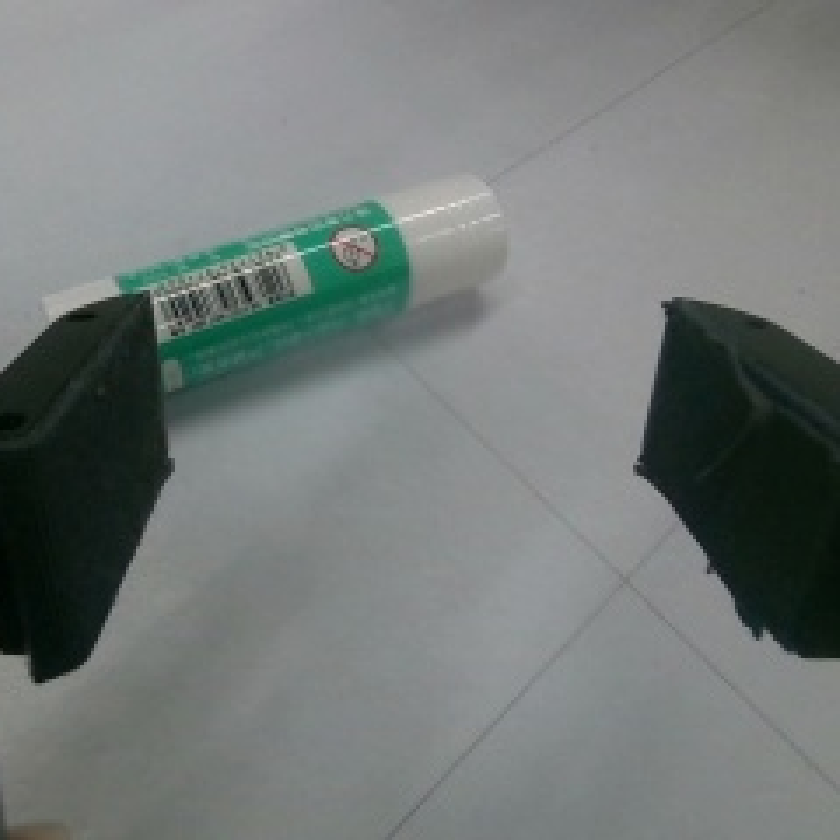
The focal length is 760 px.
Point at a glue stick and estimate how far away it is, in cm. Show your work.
Location: (316, 278)
Edges: (266, 233), (299, 344)
Span in the image = √((299 - 266)² + (344 - 233)²) = 116 px
True span ≈ 2.3 cm
Depth = focal length × true span / span in the image = 760 × 2.3 / 116 = 15.1 cm
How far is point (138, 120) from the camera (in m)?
0.195
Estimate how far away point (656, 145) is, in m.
0.215
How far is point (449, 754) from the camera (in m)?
0.133
